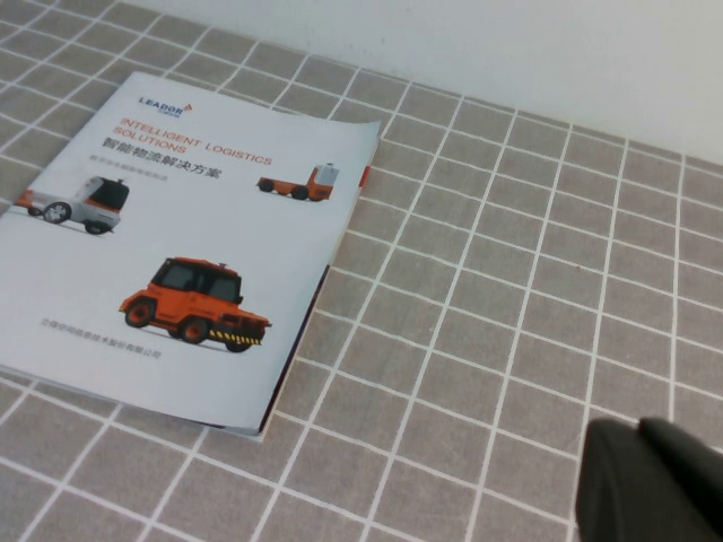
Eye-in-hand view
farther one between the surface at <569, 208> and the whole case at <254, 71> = not found
